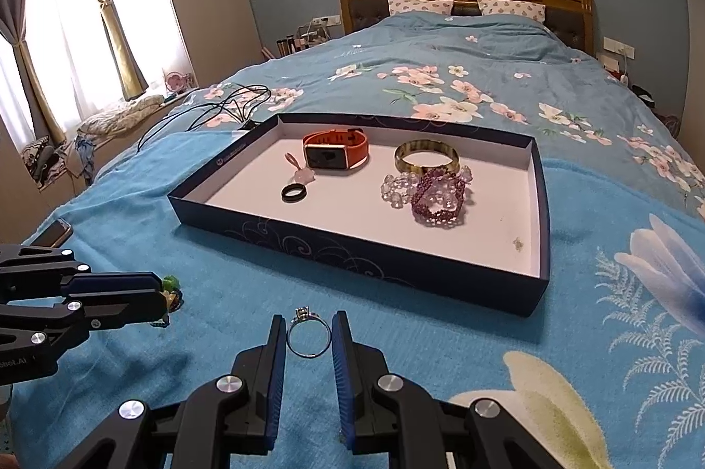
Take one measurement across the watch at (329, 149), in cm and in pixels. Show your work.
True size ≈ 6.2 cm
Edges: (303, 152), (368, 147)
Size in pixels = √((368 - 303)² + (152 - 147)²) = 65 px
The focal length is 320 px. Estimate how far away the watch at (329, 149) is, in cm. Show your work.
Depth = focal length × true size / size in pixels = 320 × 6.2 / 65 = 30.5 cm
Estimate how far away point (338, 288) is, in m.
0.20
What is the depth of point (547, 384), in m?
0.12
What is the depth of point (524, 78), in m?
0.73
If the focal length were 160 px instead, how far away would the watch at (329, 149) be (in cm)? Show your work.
Depth = focal length × true size / size in pixels = 160 × 6.2 / 65 = 15.3 cm
